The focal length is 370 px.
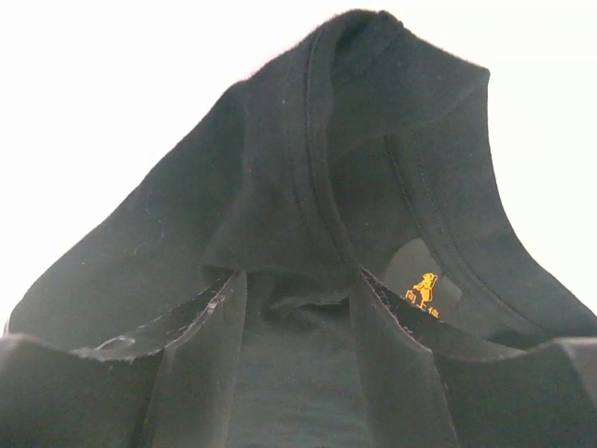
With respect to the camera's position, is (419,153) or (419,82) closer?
(419,82)

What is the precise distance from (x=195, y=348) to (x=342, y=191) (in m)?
0.097

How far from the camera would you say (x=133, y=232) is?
0.162m

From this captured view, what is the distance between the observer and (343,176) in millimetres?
154

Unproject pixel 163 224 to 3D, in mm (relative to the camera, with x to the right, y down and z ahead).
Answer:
(-58, -1, 159)

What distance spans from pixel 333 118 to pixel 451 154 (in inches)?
2.47

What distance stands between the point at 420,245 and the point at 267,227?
0.079m

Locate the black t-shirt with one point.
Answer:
(281, 141)

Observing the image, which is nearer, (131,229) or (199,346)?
(199,346)

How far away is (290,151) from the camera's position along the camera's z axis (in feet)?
0.424

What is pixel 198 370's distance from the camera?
7.9 centimetres

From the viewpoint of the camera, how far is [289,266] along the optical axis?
15.2 centimetres

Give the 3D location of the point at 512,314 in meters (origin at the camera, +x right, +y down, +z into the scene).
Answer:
(0.111, 0.045, 0.185)

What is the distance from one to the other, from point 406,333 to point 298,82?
0.277 feet

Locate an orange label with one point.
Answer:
[424, 290]

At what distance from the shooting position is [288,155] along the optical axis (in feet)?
0.427

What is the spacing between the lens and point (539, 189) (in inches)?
7.06

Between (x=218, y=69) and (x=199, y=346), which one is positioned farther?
(x=218, y=69)

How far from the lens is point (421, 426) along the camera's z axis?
0.066 meters
